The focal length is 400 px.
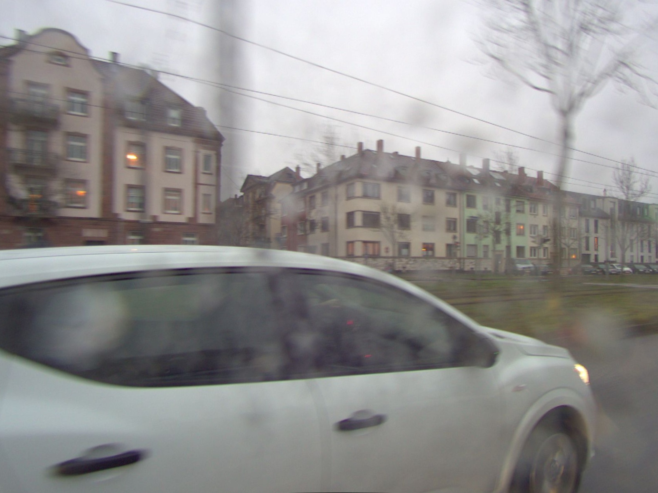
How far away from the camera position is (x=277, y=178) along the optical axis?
230 feet

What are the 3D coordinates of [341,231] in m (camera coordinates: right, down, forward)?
(1.46, -1.58, 46.59)

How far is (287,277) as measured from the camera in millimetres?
1695

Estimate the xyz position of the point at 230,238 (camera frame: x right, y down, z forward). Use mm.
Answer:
(-397, -29, 1651)

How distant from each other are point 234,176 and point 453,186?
4964 centimetres

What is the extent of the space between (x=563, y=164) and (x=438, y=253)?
41713mm

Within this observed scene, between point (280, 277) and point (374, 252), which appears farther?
point (374, 252)

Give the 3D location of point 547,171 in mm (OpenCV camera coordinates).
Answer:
(4786, -1575, 8727)

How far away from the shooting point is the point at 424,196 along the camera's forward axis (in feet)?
171

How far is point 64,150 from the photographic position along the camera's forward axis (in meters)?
31.3

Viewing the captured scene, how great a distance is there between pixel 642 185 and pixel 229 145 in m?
36.2

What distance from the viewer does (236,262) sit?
1665 millimetres

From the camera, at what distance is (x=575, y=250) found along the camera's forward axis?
63977mm

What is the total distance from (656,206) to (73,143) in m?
96.0

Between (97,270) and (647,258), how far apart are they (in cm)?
9624

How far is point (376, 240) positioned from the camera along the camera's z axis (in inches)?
1780

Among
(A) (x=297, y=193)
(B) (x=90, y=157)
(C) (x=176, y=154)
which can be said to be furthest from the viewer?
(A) (x=297, y=193)

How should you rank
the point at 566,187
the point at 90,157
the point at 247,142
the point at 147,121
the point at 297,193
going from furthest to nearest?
the point at 297,193
the point at 90,157
the point at 566,187
the point at 247,142
the point at 147,121

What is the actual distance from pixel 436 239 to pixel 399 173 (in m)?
9.06

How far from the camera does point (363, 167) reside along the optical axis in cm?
4570

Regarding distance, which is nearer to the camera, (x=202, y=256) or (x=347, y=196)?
(x=202, y=256)

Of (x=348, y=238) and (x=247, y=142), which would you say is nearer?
(x=247, y=142)

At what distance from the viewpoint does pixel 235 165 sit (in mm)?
4822
